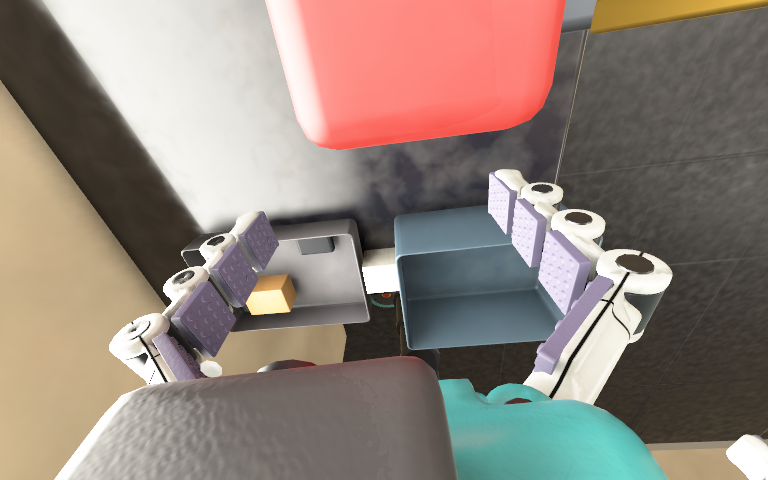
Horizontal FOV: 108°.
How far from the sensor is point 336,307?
1.710ft

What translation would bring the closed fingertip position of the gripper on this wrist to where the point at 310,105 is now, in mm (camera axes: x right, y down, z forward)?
(-10, -10, -96)

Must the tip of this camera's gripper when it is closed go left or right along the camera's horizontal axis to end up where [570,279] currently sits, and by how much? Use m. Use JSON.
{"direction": "right", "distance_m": 0.059}

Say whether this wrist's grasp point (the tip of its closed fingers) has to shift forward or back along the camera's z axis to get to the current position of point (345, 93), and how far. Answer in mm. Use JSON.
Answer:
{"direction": "back", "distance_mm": 98}

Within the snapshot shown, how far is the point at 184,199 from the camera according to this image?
423mm

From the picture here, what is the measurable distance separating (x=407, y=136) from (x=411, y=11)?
0.065 ft

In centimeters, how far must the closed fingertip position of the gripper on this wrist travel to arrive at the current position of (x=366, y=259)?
29.7

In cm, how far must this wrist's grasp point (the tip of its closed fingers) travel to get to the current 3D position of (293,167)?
28.8

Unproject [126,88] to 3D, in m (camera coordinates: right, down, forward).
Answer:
(-0.318, -0.187, 0.346)

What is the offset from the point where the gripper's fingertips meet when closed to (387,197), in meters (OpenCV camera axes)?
(0.009, -0.047, 0.267)

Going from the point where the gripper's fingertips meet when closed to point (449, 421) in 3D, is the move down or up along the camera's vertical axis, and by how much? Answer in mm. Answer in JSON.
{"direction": "down", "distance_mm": 41}

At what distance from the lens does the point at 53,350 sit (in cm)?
36.8

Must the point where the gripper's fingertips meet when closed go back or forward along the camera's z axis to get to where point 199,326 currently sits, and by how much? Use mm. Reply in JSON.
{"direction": "back", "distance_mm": 54}

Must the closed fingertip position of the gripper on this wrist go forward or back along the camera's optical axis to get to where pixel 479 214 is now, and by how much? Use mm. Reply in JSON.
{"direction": "forward", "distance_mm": 244}

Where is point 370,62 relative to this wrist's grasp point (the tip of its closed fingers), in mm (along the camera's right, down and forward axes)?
(2, -15, -101)

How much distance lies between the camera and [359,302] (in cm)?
52.2

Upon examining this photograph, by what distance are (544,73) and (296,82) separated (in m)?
0.04

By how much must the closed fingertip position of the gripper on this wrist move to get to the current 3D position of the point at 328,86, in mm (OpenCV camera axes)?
(-6, -12, -99)

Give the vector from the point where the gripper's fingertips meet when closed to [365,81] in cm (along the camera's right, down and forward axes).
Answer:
(0.1, -1.2, -9.9)

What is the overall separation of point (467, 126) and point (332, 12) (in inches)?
1.20
